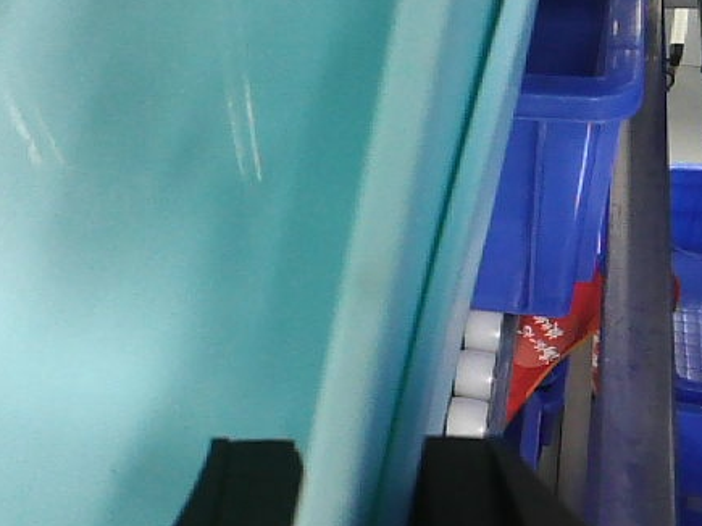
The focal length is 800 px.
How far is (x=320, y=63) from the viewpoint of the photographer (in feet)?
0.80

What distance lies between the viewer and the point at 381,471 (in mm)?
103

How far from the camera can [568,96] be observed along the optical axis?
0.36 meters

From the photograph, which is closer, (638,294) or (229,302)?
(229,302)

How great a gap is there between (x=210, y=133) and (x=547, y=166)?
0.21 meters

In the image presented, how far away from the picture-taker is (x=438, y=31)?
110 mm

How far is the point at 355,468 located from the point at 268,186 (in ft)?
0.49

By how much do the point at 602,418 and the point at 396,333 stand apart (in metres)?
0.35

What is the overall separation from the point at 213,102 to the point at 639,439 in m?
0.29

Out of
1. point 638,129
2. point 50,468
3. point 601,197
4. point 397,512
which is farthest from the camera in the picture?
point 638,129

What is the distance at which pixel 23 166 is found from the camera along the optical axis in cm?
22.8

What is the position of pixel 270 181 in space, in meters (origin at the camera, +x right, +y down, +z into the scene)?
(-0.024, -0.024, 0.239)

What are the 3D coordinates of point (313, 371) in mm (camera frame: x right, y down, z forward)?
(-11, 31, 226)

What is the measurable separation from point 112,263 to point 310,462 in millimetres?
146

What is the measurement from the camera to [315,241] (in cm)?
23.7

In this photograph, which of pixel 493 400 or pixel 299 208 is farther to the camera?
pixel 493 400

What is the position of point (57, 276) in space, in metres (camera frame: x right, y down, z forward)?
(-0.084, 0.004, 0.228)

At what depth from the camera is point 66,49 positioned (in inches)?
8.98

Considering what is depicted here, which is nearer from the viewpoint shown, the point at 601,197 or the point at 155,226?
the point at 155,226

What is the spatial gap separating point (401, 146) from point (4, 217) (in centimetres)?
16.0

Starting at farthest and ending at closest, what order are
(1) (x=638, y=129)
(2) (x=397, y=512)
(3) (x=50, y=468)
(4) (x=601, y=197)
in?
1. (1) (x=638, y=129)
2. (4) (x=601, y=197)
3. (3) (x=50, y=468)
4. (2) (x=397, y=512)

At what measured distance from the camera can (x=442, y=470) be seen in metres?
0.10

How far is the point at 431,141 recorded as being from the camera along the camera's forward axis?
11.2 centimetres
